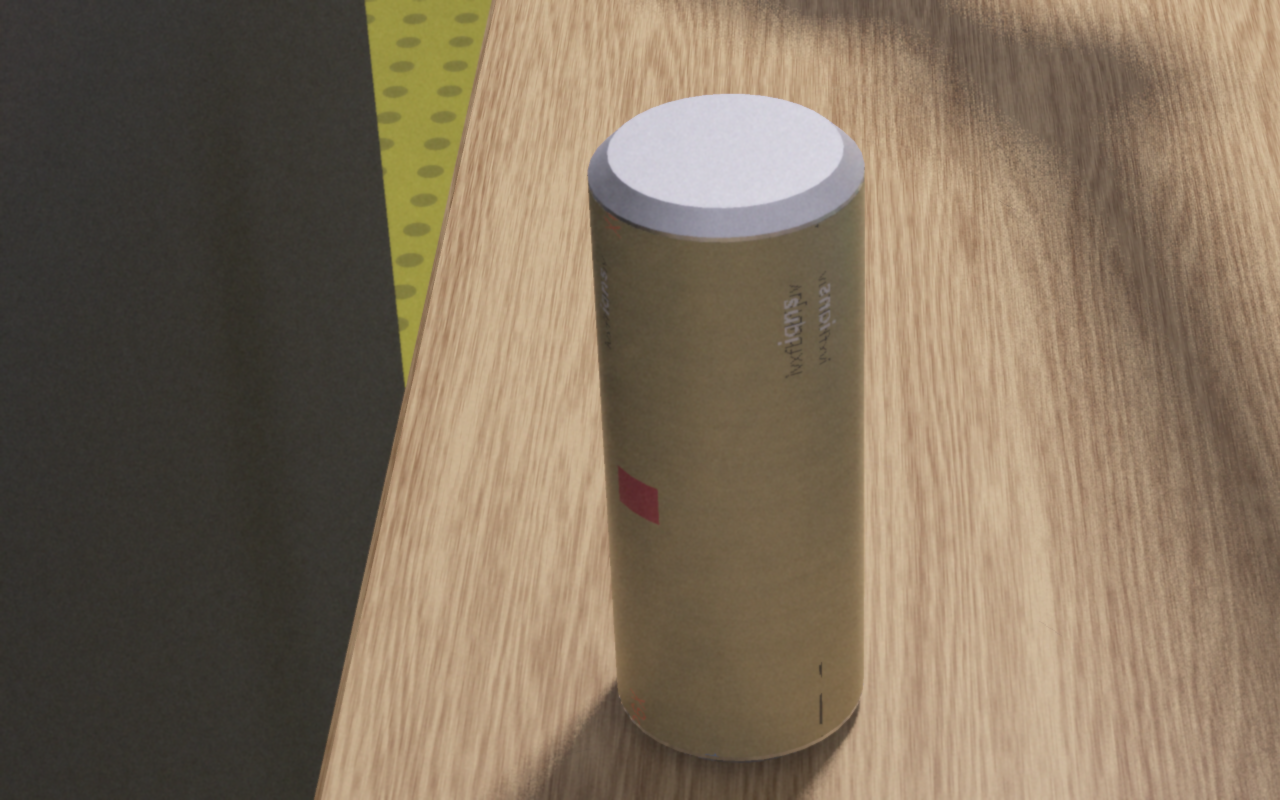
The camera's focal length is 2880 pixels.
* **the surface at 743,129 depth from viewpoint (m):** 0.55
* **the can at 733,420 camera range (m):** 0.55
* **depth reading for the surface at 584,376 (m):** 0.73
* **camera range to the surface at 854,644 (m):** 0.60
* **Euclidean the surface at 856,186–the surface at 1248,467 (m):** 0.19
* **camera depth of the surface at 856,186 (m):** 0.54
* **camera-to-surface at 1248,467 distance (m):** 0.69
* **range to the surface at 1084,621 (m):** 0.64
